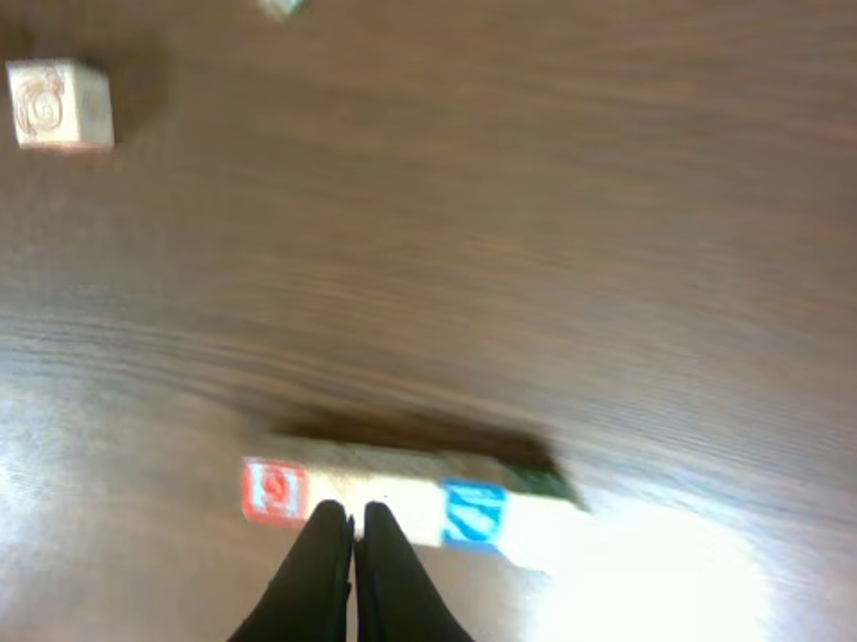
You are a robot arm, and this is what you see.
Input: With y growing downward, would a filter keeping objects whose y is smaller than the y of the snail-like drawing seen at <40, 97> keep the red-edged block seen at <274, 480>?
Output: No
Input: If every pixel's x is replaced by the image width minus x, which side of the red-edged block seen at <274, 480> does the snail-like drawing land on, left or right?
Output: Right
Input: In an unaltered print of this photo, which half, left or right, should you tell a friend to check for the snail-like drawing?
Output: Left
Input: Does moving the red-edged block seen at <274, 480> to the image centre require increasing its x-coordinate?
Output: Yes
